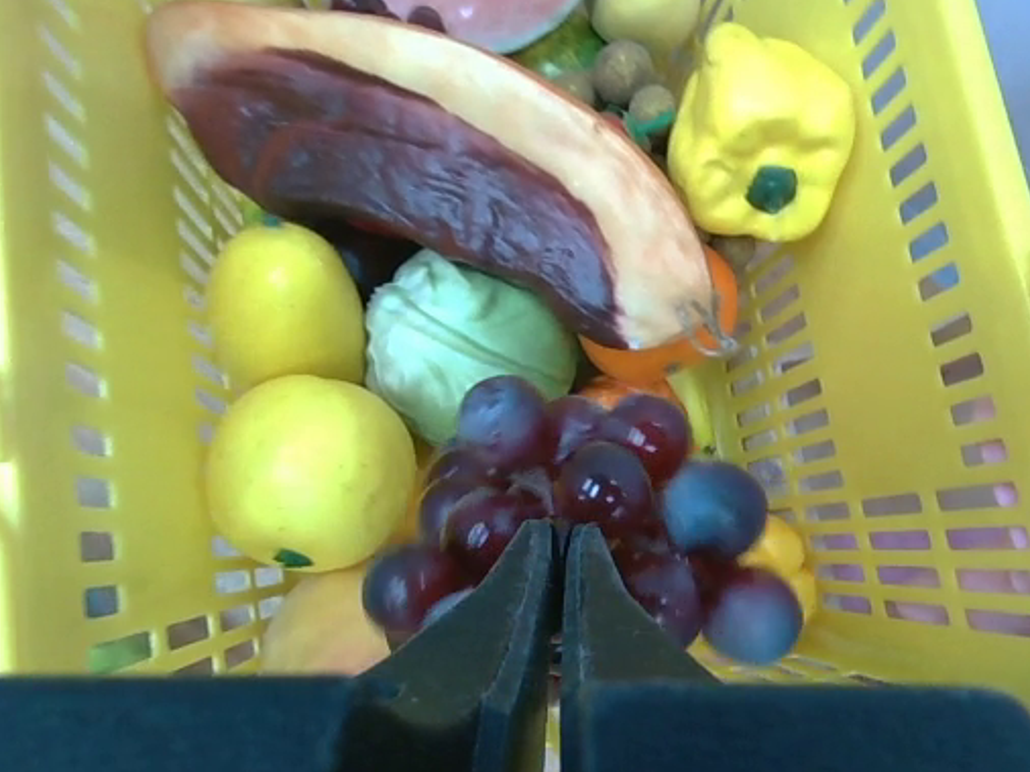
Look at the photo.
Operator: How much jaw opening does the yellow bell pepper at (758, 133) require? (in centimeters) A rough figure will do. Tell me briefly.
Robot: 7 centimetres or so.
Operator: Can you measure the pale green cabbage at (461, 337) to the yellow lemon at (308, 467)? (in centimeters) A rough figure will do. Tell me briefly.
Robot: About 8 centimetres.
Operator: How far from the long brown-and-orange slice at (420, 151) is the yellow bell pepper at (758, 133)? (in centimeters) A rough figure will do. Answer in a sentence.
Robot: It's about 13 centimetres.
